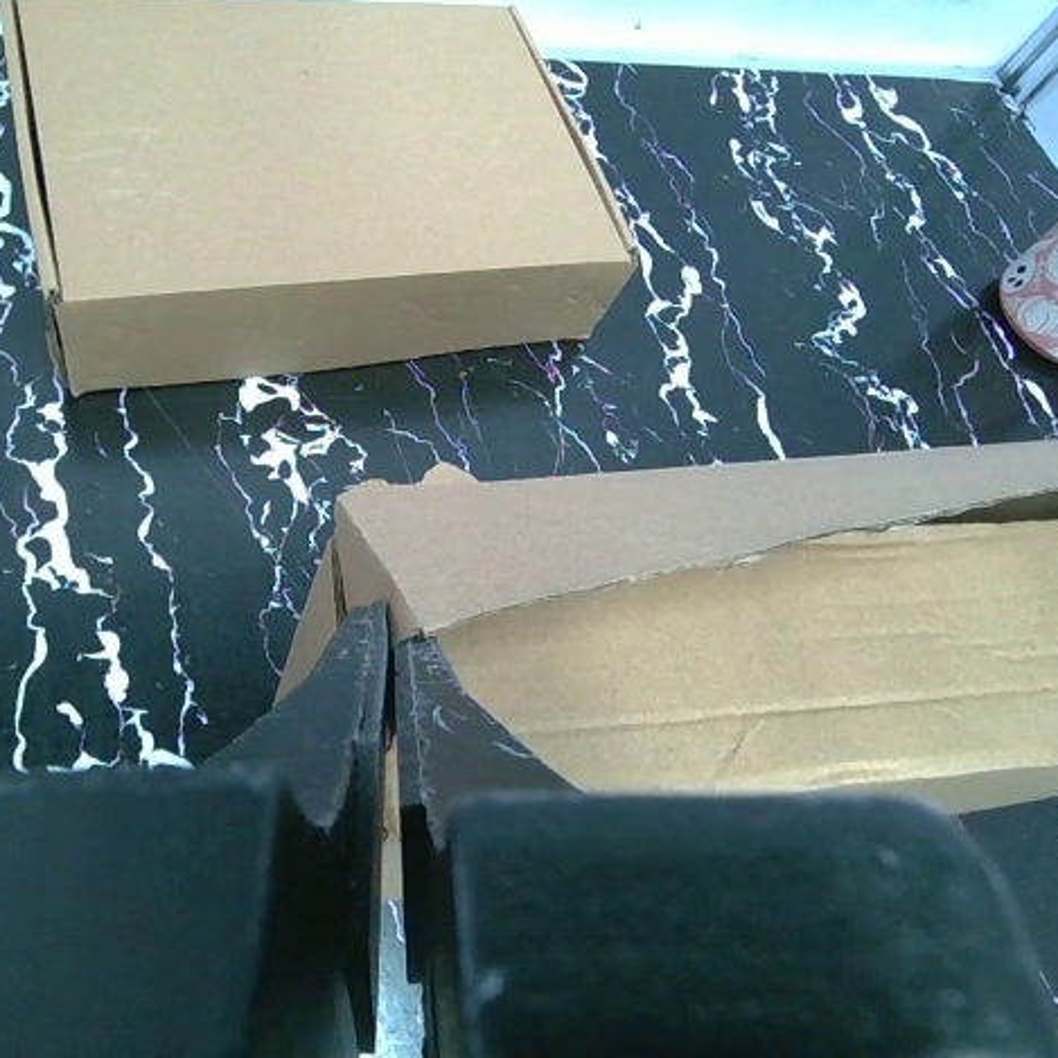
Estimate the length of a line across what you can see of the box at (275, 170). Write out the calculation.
Physical size: about 26.1 cm
Edges: (28, 195), (583, 141)
Size in the image = sqrt((583 - 28)^2 + (195 - 141)^2) = 558 px
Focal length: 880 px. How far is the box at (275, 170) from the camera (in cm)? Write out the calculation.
Distance = focal length * physical size / size in the image = 880 * 26.1 / 558 = 41.2 cm
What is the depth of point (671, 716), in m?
0.178
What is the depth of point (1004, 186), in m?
0.615
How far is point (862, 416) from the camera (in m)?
0.481
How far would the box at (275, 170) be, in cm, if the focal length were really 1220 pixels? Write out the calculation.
Distance = focal length * physical size / size in the image = 1220 * 26.1 / 558 = 57.1 cm
